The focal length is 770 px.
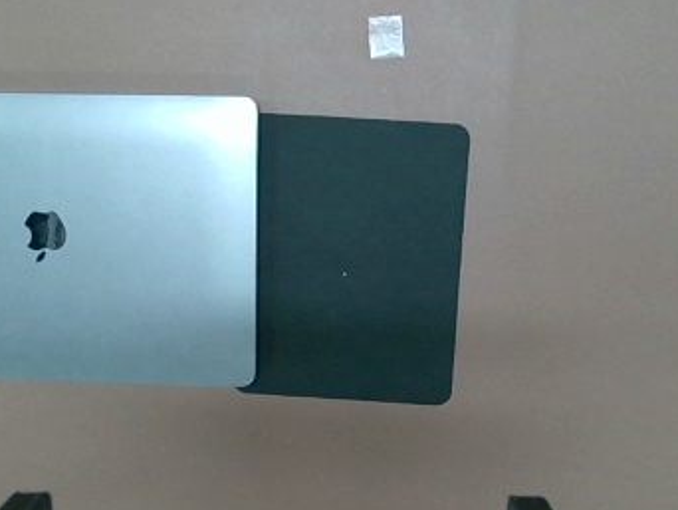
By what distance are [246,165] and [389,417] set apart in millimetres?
214

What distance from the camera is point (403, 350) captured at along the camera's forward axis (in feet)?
1.870

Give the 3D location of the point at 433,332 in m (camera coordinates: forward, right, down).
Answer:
(0.568, 0.069, 0.056)

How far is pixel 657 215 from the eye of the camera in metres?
0.555

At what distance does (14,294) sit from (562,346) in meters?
0.403

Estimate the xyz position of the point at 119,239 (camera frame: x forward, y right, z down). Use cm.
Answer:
(55.2, -15.8, -1.2)

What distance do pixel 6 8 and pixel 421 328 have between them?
380mm

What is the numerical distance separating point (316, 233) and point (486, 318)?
14.0cm

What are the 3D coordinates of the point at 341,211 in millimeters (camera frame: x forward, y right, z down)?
(556, 2, -32)

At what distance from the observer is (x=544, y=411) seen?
0.576 metres

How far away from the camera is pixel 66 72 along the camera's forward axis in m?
0.549

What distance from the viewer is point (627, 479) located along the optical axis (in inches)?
22.88

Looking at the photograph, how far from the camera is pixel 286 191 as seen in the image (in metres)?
0.555

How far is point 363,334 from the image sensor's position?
1.866ft

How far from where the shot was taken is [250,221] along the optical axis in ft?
1.801

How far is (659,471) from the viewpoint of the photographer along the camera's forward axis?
580 millimetres

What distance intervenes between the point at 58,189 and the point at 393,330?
0.864ft

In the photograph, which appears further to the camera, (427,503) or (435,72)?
(427,503)

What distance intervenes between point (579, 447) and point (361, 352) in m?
0.178

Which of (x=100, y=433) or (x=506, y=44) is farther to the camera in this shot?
(x=100, y=433)

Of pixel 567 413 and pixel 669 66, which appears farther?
pixel 567 413
